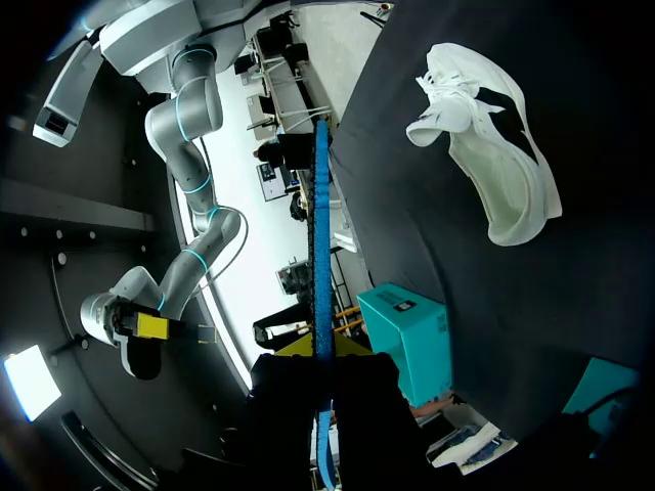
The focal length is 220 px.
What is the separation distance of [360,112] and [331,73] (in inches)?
96.04

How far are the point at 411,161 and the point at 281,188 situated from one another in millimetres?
2826

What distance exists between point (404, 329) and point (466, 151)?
397 mm

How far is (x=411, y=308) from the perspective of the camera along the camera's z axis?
540 mm

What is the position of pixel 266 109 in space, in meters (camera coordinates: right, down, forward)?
(-0.866, -2.069, 2.600)

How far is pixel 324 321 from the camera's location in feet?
0.265

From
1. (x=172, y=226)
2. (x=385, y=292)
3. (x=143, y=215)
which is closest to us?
(x=385, y=292)

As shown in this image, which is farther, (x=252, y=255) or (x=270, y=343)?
(x=252, y=255)

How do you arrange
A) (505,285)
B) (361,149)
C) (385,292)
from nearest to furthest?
(505,285)
(361,149)
(385,292)

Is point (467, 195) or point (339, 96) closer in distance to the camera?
point (467, 195)

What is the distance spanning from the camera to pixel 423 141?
0.192 m

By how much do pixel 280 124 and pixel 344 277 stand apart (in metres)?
2.511

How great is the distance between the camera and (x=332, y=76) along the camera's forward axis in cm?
210.2

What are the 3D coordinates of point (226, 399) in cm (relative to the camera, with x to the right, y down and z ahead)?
(-173.0, 260.0, 283.0)

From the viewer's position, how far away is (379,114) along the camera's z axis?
46.7 cm

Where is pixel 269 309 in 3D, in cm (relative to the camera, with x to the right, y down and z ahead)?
(-87.6, 91.8, 322.5)

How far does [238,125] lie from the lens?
3.012 m

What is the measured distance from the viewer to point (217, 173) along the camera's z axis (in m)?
3.011

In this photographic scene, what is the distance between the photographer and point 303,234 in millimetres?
3243

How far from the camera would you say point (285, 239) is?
321.0 cm

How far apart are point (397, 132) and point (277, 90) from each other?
391.7 centimetres

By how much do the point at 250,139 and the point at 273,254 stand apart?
1934 mm

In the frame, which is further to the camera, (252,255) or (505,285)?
(252,255)
